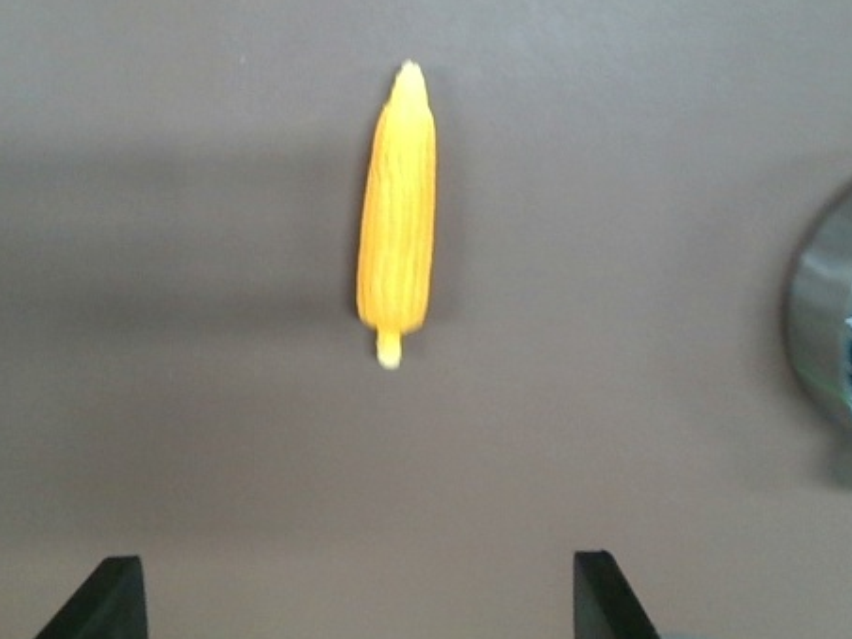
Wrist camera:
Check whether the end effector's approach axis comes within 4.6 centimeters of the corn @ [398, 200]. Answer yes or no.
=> No
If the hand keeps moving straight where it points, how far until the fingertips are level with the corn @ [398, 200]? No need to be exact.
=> The approach depth from the fingertips to the corn @ [398, 200] is about 13 inches.
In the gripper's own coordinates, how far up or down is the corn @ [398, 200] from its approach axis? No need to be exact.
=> The TCP, moving up or down in the gripper's own frame to center on the corn @ [398, 200], needs to go 3 inches up.
